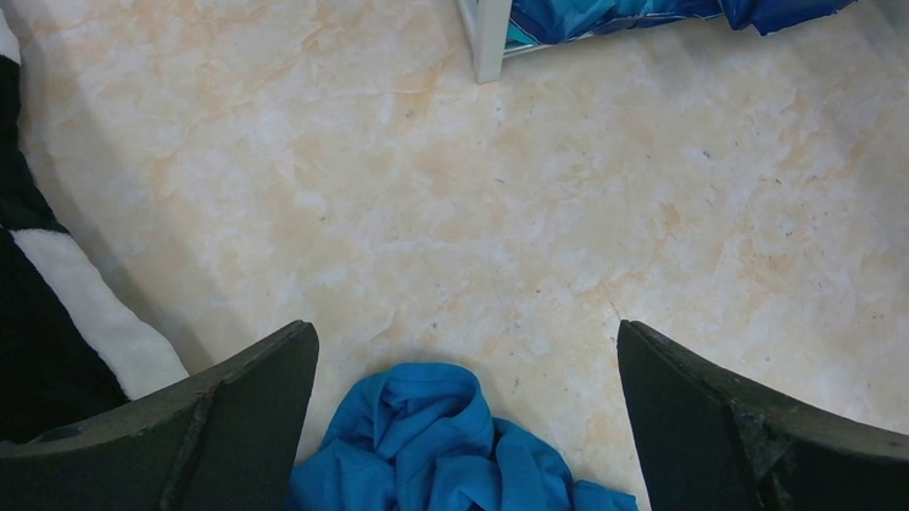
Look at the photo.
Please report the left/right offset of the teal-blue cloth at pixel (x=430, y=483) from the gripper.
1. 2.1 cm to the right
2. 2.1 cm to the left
2
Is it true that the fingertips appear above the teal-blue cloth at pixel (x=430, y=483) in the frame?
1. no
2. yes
2
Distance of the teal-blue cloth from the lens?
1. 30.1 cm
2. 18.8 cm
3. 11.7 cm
1
